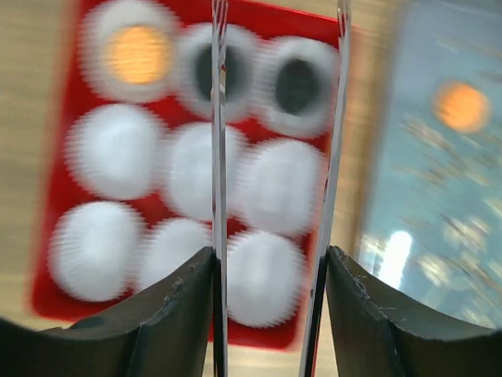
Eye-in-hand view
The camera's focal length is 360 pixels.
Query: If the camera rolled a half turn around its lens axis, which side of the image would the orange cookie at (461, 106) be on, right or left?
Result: Left.
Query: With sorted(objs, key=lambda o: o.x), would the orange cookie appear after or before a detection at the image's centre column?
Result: After.
